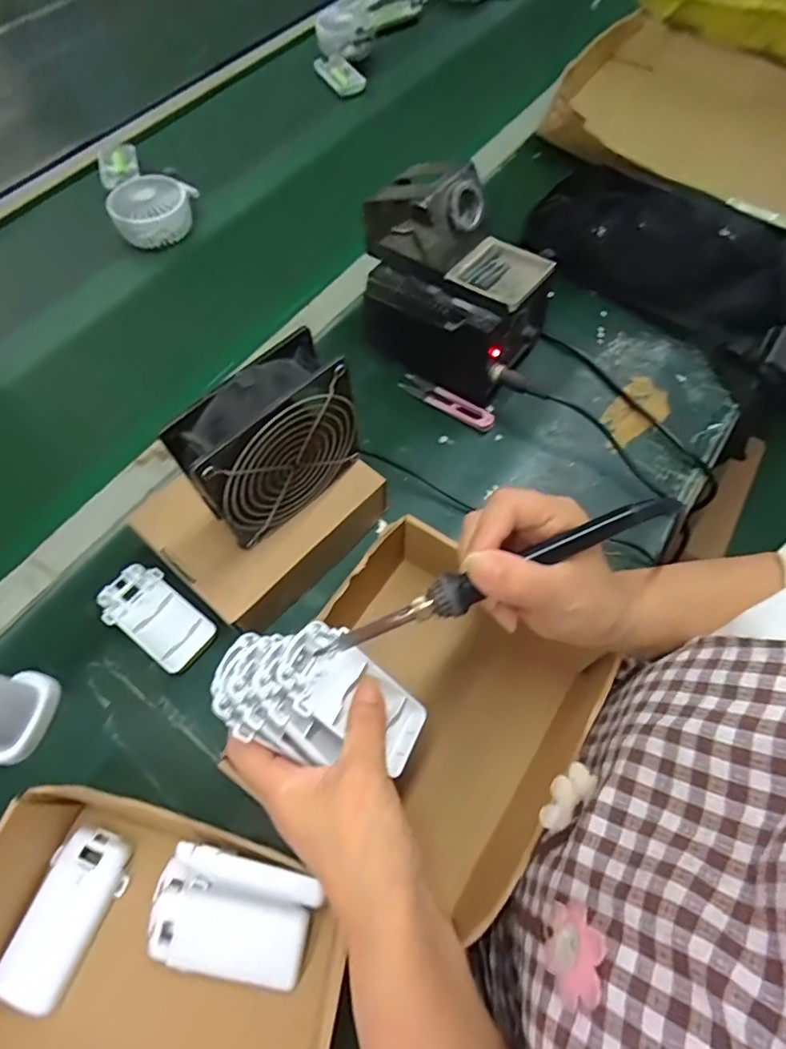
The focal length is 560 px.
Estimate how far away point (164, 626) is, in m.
0.440
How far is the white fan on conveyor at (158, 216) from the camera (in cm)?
67.1
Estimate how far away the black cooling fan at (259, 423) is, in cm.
38.7
